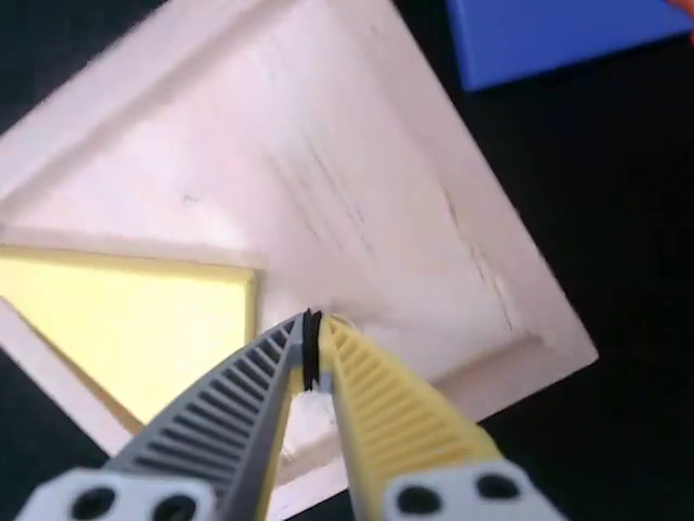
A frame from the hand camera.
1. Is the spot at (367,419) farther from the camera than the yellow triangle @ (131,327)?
No
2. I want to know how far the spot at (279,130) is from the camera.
Around 11.6 centimeters.
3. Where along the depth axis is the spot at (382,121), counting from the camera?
11.5 centimeters.
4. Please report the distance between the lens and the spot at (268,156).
11.8 centimeters, roughly.
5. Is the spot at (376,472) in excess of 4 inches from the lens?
No
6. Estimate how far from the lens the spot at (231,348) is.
Around 13.0 centimeters.
